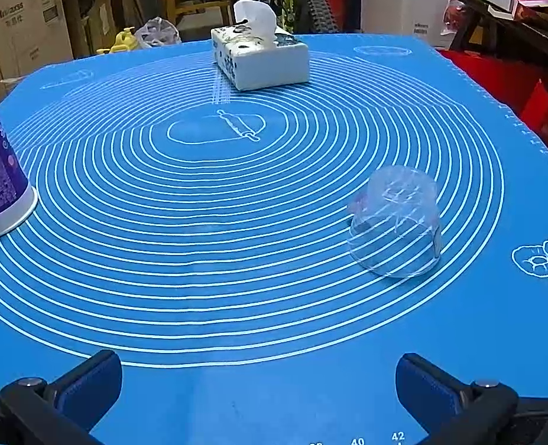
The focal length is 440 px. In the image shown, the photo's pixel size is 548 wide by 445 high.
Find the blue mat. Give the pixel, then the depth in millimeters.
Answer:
[261, 232], 301 millimeters

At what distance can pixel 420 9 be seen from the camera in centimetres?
142.6

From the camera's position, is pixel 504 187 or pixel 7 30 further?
pixel 7 30

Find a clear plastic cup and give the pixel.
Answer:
(397, 226)

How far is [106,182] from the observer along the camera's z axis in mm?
362

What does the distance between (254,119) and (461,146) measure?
0.206m

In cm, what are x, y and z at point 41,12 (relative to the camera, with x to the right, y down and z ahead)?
(-67.3, -63.0, 106.0)

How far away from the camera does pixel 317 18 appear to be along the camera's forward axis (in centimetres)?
85.8

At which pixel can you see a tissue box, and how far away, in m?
(261,58), 0.479 m

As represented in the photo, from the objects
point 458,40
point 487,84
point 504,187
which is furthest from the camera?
point 458,40

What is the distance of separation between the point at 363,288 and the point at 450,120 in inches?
10.49

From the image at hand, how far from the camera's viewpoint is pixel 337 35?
2.267 ft

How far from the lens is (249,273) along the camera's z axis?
0.889 ft

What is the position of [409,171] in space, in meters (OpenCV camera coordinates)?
(0.085, -0.033, 0.266)

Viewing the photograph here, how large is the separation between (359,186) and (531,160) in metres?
0.189

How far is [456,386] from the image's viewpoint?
0.332ft

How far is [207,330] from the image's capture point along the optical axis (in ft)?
0.779

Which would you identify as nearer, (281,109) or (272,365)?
(272,365)

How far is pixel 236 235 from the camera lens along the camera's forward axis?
30.1 cm

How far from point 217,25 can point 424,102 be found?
90.27 inches
